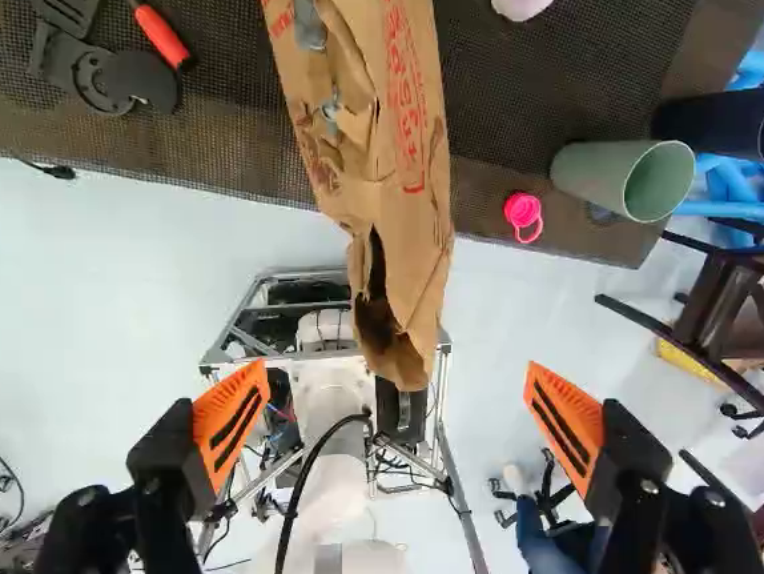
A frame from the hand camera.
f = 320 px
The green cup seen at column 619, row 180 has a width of 9.1 centimeters.
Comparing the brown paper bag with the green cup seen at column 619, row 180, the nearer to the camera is the brown paper bag.
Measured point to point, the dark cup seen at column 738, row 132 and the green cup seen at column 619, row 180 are 17.6 centimeters apart.
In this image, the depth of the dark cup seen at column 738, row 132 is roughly 37.2 centimeters.
